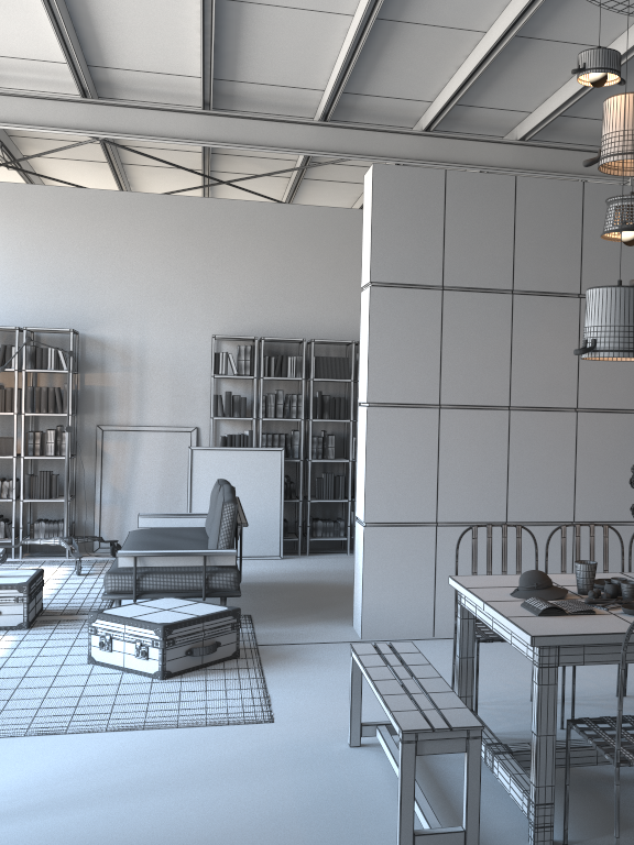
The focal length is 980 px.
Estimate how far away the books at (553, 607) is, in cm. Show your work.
Edge pixels: (521, 606), (591, 606)
Physical span ≈ 28.5 cm
Apparent span = 591 - 521 = 70 px
Depth = focal length × physical span / apparent span = 980 × 28.5 / 70 = 399.0 cm
